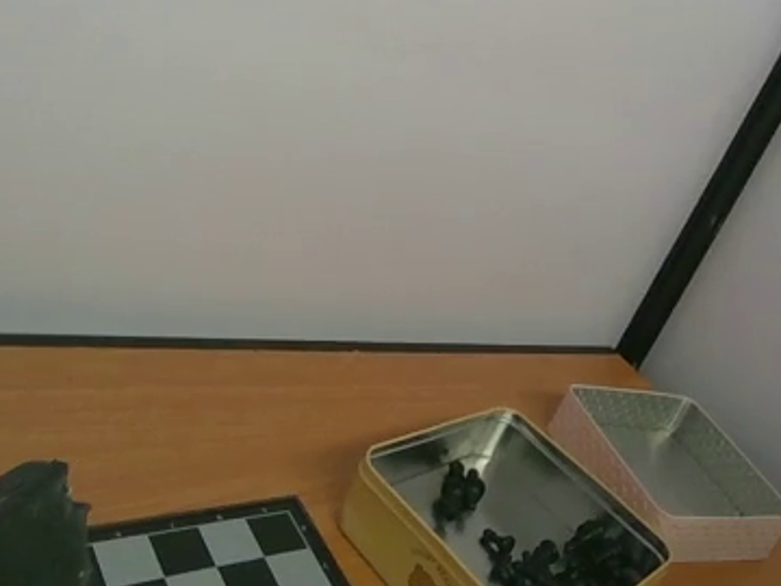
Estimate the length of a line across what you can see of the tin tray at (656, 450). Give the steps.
Physical size ≈ 21.3 cm
Edge pixels: (592, 387), (762, 557)
Apparent size = √((762 − 592)² + (557 − 387)²) = 240 px
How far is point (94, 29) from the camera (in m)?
0.575
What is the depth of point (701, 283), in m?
1.052
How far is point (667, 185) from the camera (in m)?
0.988
